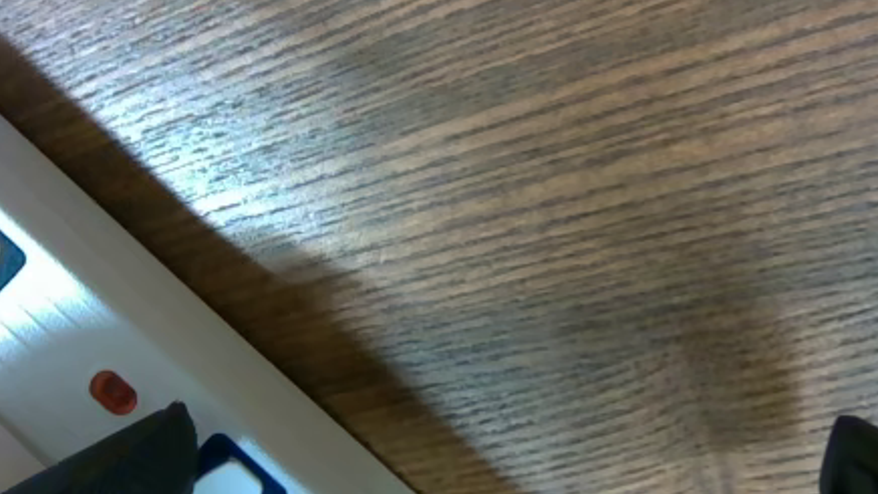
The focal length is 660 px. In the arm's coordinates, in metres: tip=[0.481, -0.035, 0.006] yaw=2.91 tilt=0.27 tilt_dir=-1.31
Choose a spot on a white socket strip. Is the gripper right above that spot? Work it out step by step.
White socket strip: pixel (93, 311)
Going straight down, the gripper lands at: (520, 395)
Error right in the picture ≈ -0.062 m
Error up in the picture ≈ 0.017 m
Picture right, in the arm's axes = (cos(yaw), sin(yaw)) = (cos(2.91), sin(2.91)) = (-0.973, 0.230)
Picture up, in the arm's axes = (-sin(yaw), cos(yaw)) = (-0.230, -0.973)
Move = error right · picture right + error up · picture up = -0.062 · (-0.973, 0.230) + 0.017 · (-0.230, -0.973) = (0.056, -0.031) m
New position = tip + move = (0.481, -0.035) + (0.056, -0.031) = (0.537, -0.066) m
Length of the move = √(0.056² + (-0.031)²) = 0.064 m
Lined up (within 0.02 m)? 0.064 ≥ 0.02, so no
